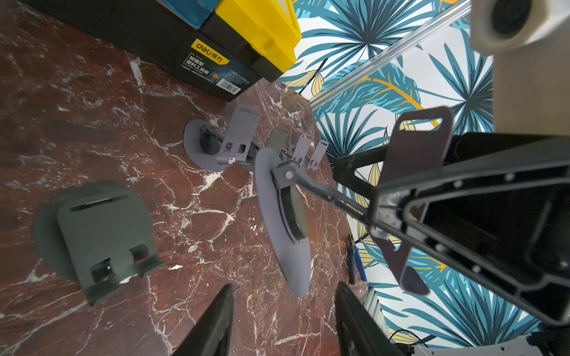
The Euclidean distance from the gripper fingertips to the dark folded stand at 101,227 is 183 mm.
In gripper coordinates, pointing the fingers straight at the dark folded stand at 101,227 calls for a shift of 163 mm left and 30 mm down.
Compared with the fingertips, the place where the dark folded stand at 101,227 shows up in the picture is higher.
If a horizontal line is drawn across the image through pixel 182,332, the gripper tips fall above it.
